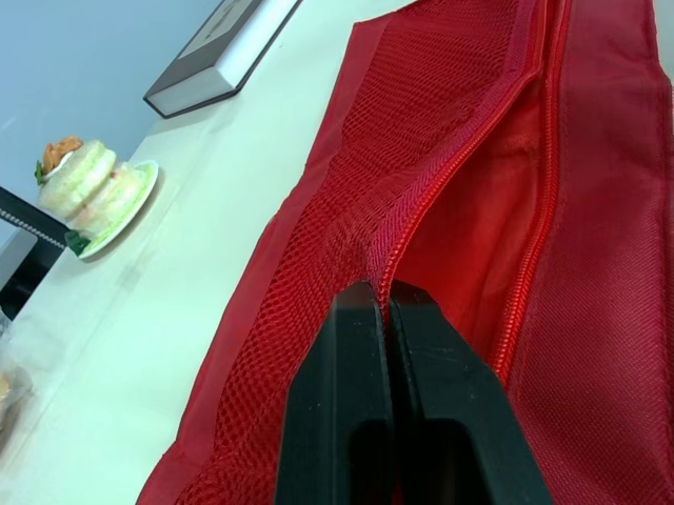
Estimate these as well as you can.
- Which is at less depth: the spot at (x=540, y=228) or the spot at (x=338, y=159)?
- Pretty sure it's the spot at (x=540, y=228).
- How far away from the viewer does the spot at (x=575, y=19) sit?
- 6.5 inches from the camera.
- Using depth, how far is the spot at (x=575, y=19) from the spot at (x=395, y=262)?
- Around 5.9 inches, point to point.
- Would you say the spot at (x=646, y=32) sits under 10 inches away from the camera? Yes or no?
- yes
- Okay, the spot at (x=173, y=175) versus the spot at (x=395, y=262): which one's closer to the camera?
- The spot at (x=395, y=262) is closer.
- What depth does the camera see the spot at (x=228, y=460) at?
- About 4.5 inches from the camera.
